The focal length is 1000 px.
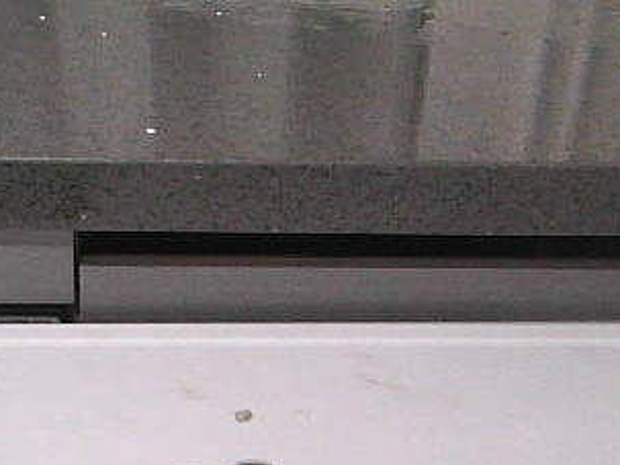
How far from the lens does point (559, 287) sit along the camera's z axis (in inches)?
23.36

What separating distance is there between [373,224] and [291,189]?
4.9 centimetres

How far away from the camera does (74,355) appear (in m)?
0.518

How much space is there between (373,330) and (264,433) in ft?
0.398

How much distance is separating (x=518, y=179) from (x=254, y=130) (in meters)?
0.146

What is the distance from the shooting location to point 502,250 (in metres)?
0.583

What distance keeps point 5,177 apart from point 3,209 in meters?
0.019

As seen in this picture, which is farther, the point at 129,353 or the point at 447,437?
the point at 129,353

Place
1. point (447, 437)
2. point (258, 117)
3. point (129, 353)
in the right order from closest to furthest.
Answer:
point (447, 437) < point (129, 353) < point (258, 117)

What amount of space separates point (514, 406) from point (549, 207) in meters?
0.111

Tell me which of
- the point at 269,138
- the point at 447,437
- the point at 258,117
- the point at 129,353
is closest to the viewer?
the point at 447,437

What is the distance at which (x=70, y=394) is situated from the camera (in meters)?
0.483

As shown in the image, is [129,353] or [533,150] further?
[533,150]

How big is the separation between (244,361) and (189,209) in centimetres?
8.5

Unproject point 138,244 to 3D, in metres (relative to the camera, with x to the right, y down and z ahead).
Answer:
(-0.095, 0.007, 0.552)

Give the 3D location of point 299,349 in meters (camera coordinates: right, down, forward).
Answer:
(-0.005, 0.063, 0.541)

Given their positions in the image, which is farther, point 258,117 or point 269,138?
point 258,117

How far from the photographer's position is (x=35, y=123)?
556 mm

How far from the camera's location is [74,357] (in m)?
0.516

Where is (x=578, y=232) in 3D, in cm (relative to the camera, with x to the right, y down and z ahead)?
(14.2, 0.0, 55.8)

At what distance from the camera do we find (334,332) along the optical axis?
561 mm

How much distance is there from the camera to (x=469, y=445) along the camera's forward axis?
1.547ft

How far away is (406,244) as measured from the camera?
0.575m
